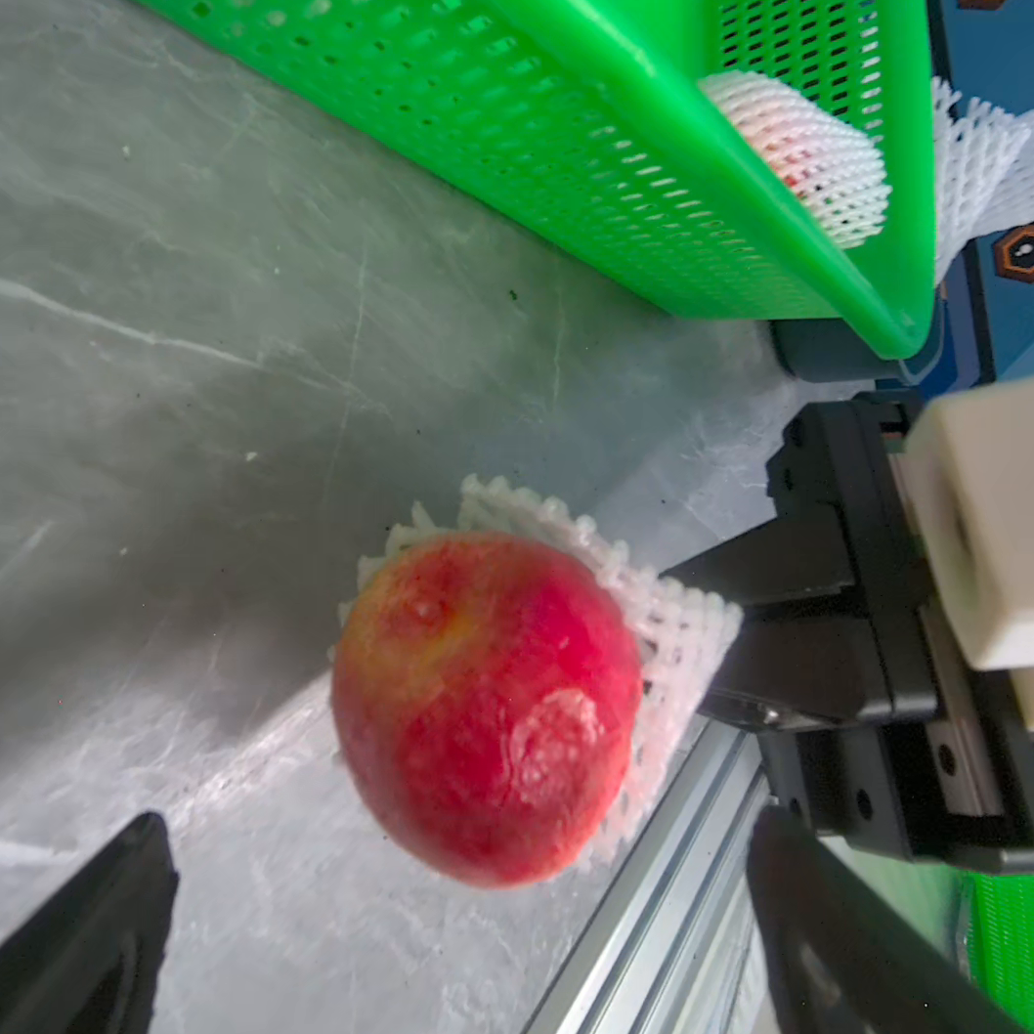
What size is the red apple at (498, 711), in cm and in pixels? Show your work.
Actual span ≈ 5.3 cm
Edges: (336, 651), (629, 760)
Apparent span = √((629 - 336)² + (760 - 651)²) = 313 px
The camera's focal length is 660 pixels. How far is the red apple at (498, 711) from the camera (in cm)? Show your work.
Distance = focal length · actual span / apparent span = 660 · 5.3 / 313 = 11.2 cm
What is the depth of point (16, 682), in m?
0.127
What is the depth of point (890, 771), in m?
0.160
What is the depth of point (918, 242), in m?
0.283
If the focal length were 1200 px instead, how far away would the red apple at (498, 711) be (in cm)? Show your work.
Distance = focal length · actual span / apparent span = 1200 · 5.3 / 313 = 20.3 cm
